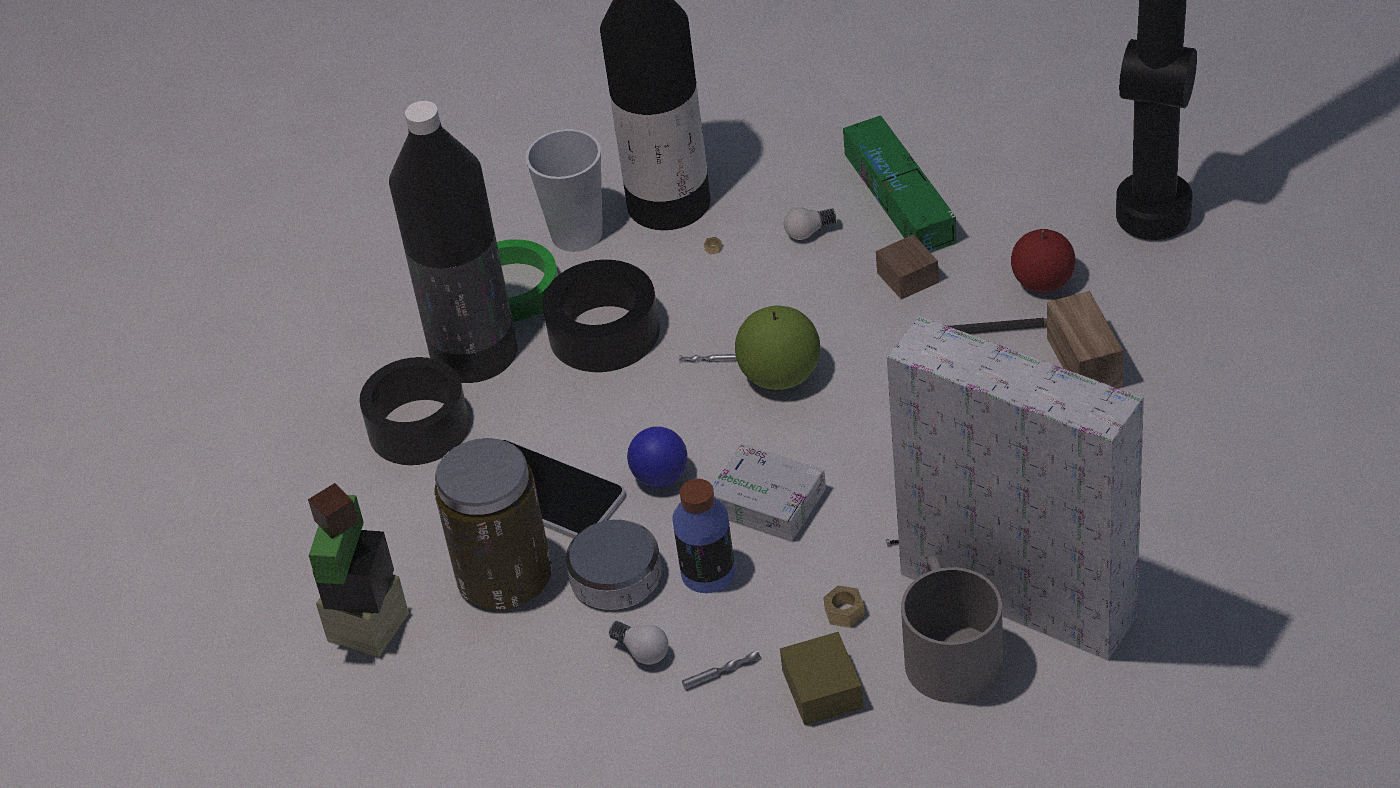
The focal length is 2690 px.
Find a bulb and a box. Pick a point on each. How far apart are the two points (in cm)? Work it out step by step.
Bulb: at (807, 221), depth ≈ 273.6 cm
Box: at (769, 491), depth ≈ 248.1 cm
Gap across the image ≈ 26.9 cm
Depth gap = 273.6 - 248.1 = 25.5 cm
Straight-line distance = √(gap across the image² + depth gap²) = √(26.9² + 25.5²) = 37.1 cm
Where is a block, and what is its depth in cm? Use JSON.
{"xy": [333, 510], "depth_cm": 231.8}
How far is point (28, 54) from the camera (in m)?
3.11
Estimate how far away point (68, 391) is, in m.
2.71
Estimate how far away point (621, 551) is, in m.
2.44
